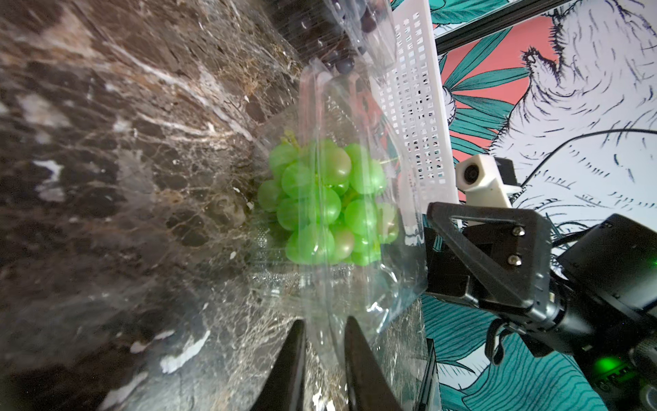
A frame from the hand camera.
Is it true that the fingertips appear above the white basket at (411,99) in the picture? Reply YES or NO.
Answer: NO
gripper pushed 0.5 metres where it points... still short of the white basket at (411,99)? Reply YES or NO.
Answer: NO
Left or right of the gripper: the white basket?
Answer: Right
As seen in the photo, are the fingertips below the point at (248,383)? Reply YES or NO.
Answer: NO
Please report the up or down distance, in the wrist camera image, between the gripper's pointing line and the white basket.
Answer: Up: 0.057 metres
